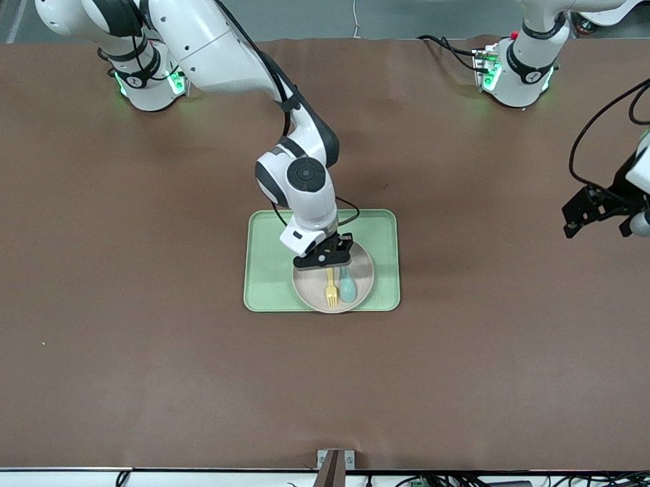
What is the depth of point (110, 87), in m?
1.325
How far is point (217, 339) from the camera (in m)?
1.066
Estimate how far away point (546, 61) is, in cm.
113.2
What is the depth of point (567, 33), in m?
1.065
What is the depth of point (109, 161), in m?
1.245
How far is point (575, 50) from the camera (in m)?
1.355
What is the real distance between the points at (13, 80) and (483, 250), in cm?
145.0
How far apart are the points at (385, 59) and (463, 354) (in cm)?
87.7
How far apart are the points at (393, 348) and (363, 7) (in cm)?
216.4
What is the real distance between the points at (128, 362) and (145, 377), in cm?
5.6
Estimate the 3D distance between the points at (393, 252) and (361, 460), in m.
0.483
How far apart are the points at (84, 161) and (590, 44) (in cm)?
153.9
